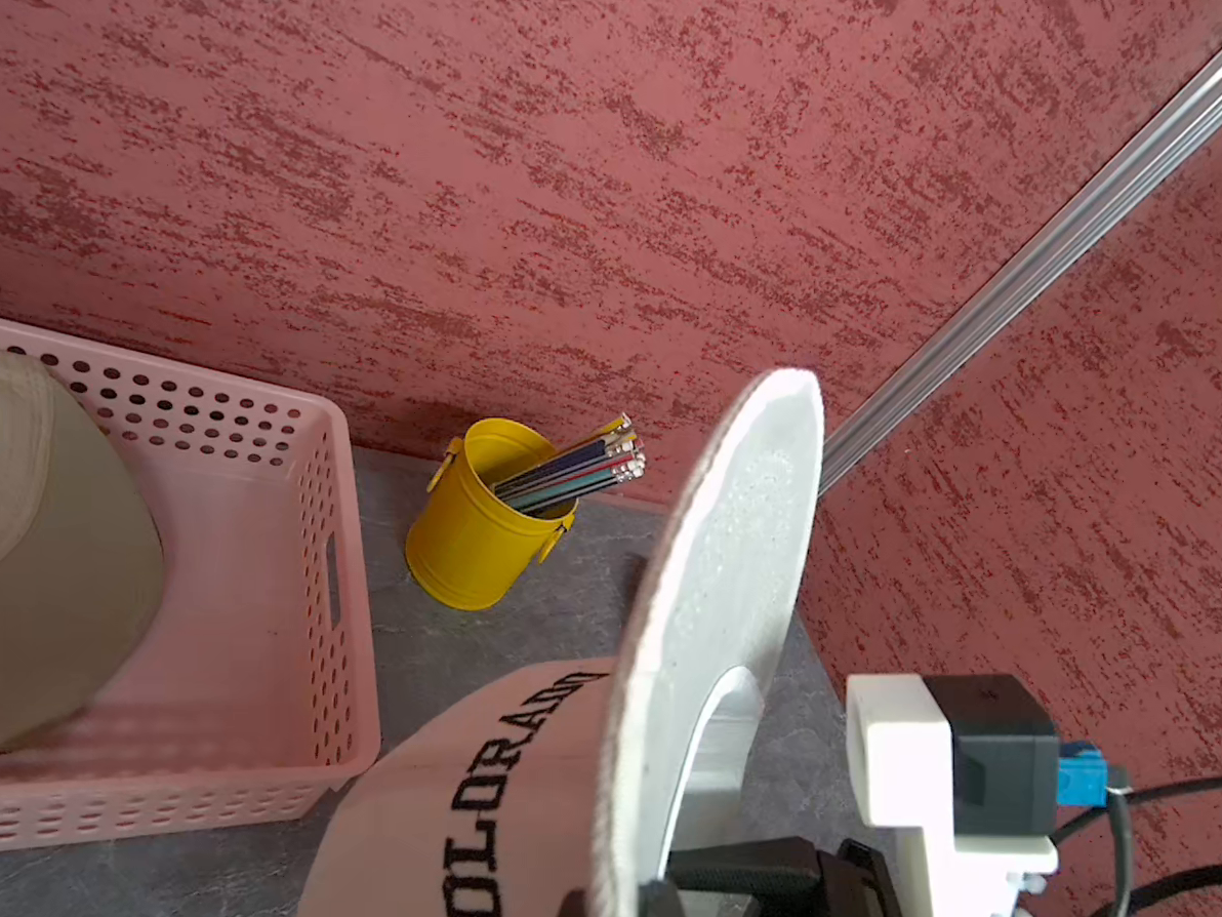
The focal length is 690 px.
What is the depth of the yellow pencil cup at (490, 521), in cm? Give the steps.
Real size ≈ 14.4 cm
Edges: (448, 605), (536, 434)
Size in pixels = sqrt((536 - 448)^2 + (605 - 434)^2) = 192 px
Depth = focal length * real size / size in pixels = 690 * 14.4 / 192 = 51.8 cm
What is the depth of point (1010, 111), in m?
0.564
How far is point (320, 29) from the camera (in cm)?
37.4
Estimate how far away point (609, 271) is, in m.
0.561
